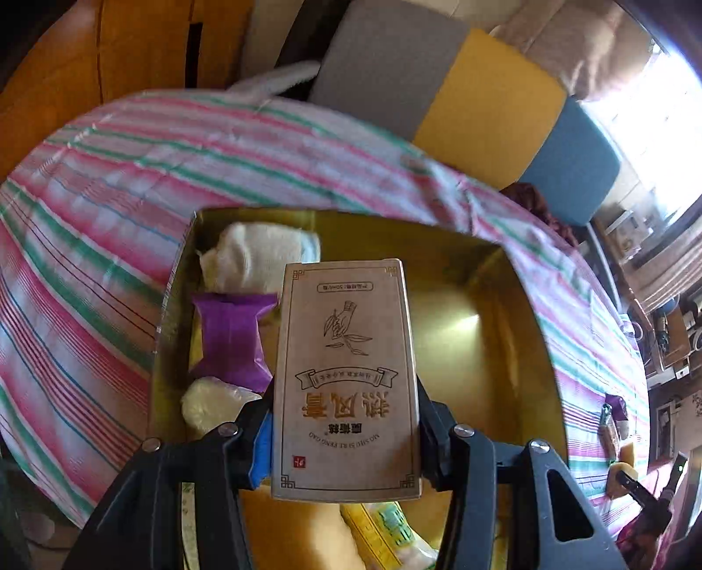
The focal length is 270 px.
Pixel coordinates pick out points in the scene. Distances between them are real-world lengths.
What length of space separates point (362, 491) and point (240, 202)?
0.830 feet

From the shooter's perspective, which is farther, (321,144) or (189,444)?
(321,144)

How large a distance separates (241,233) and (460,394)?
8.17 inches

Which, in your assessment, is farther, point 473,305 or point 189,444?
point 473,305

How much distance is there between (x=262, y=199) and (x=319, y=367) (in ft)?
0.690

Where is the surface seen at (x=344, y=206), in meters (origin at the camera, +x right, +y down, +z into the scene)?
(-0.001, -0.103, 0.266)

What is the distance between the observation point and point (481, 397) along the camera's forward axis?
20.6cm

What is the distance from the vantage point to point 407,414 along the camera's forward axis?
0.271 ft

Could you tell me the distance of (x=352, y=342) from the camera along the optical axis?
0.096m

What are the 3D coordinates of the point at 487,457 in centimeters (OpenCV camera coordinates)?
(4.0, 4.2, 5.9)

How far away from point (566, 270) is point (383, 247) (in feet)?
1.231

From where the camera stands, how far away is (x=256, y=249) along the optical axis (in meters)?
0.161

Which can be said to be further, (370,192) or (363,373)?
(370,192)

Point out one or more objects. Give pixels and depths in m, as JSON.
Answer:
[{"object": "carton", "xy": [347, 377], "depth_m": 0.090}, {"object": "open tin", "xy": [517, 315], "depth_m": 0.218}]

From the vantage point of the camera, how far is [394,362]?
3.58 inches

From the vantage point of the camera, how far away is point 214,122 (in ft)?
0.959

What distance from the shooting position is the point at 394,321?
98mm

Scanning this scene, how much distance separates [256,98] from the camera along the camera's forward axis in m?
0.326
